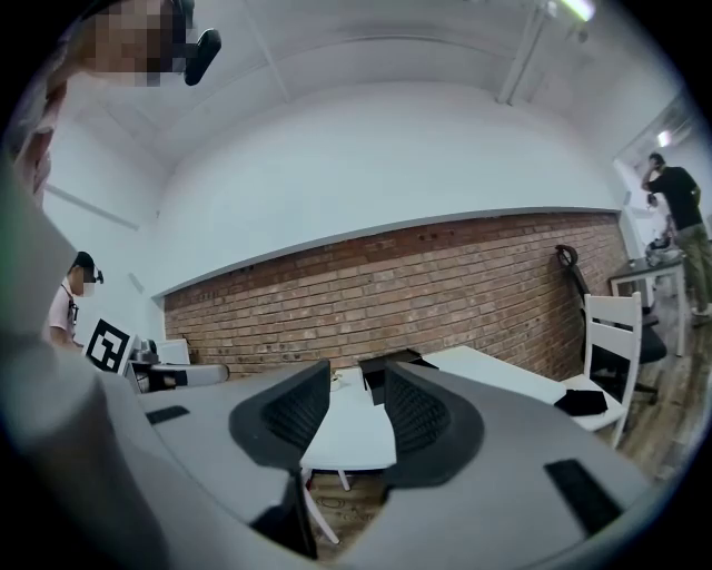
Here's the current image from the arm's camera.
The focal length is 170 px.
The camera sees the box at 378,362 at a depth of 0.650 metres.
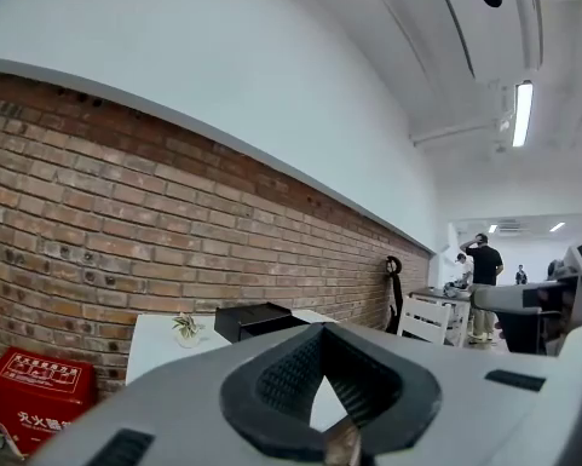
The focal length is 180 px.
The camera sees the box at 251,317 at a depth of 0.580 metres.
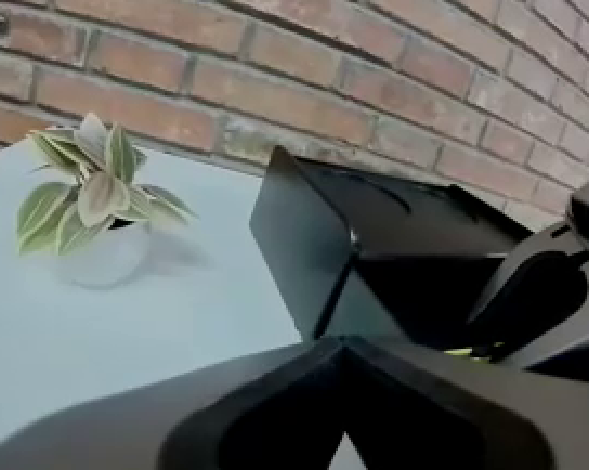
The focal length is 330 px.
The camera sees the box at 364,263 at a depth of 0.173 metres.
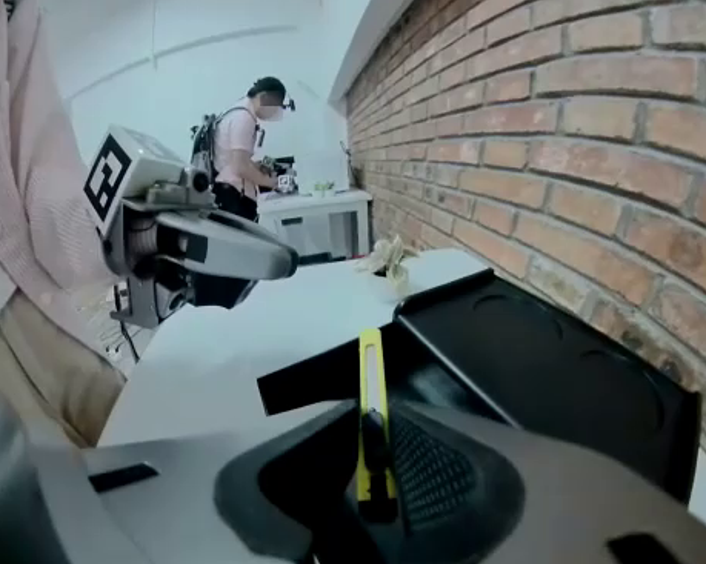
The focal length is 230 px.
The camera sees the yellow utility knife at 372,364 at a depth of 0.119 metres.
